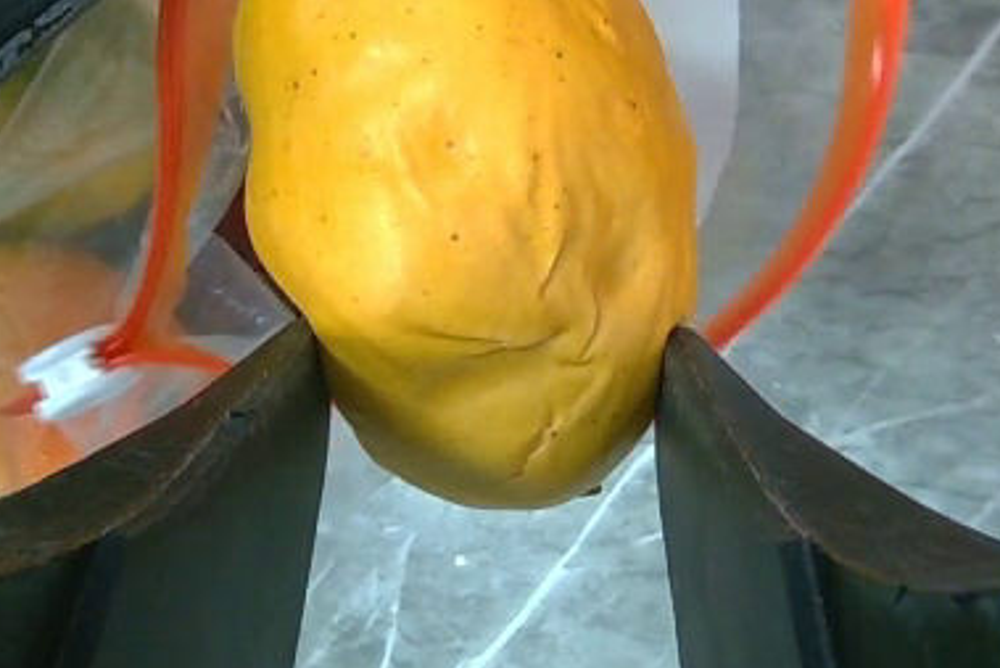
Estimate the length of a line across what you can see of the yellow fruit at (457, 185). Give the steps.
Actual size ≈ 6.0 cm
Endpoints: (245, 199), (695, 170)
Size in pixels = sqrt((695 - 245)^2 + (199 - 170)^2) = 451 px
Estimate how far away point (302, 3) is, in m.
0.129
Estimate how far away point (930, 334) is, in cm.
26.4
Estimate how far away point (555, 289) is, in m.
0.124
